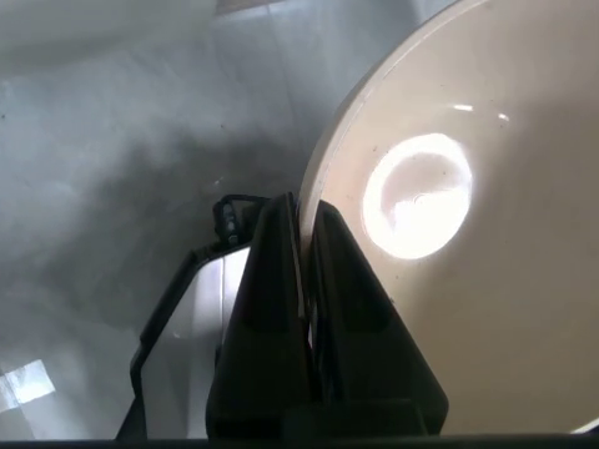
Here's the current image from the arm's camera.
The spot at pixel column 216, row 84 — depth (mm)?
597 mm or so.
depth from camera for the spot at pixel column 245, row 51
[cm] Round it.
60 cm or so.
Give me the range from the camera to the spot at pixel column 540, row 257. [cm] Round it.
About 16 cm.
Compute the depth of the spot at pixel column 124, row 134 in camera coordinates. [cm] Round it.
57 cm.
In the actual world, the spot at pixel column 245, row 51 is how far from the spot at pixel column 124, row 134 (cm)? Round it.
I get 22 cm.
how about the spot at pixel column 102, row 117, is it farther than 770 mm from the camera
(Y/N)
N
